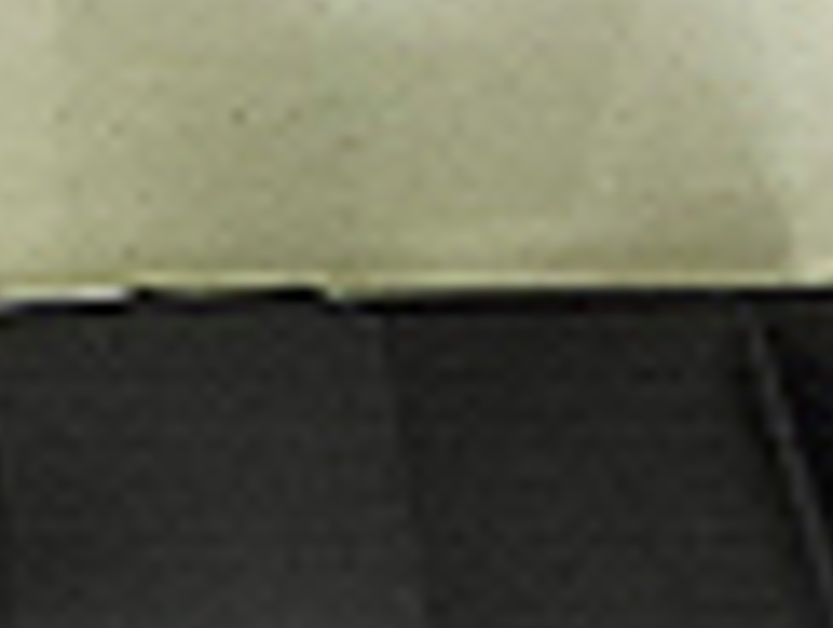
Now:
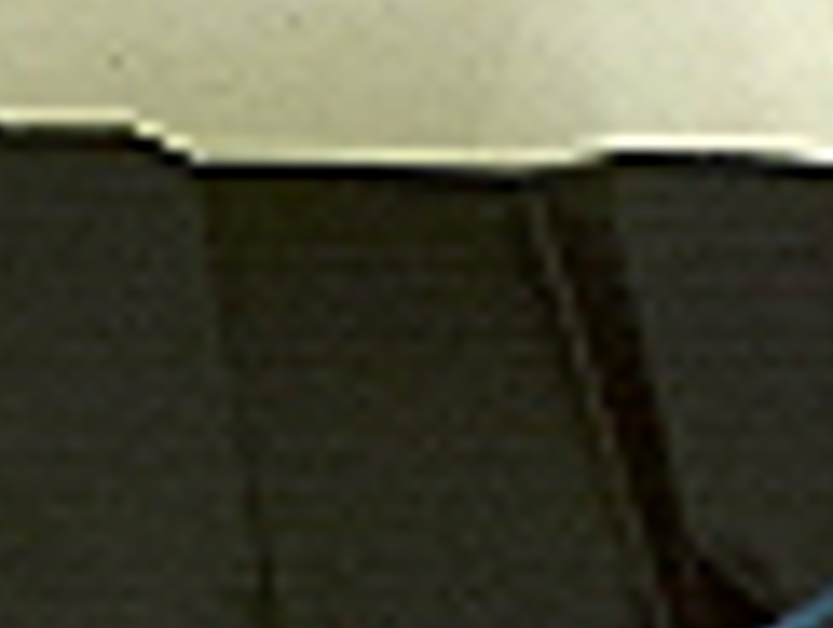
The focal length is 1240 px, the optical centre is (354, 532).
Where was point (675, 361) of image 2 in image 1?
out of view
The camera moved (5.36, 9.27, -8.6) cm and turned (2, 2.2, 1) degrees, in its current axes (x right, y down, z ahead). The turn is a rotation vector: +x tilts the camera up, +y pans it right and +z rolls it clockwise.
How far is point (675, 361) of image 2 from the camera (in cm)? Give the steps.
In image 1: out of view, so can't triangulate
Estimated depth ≈ 54.2 cm
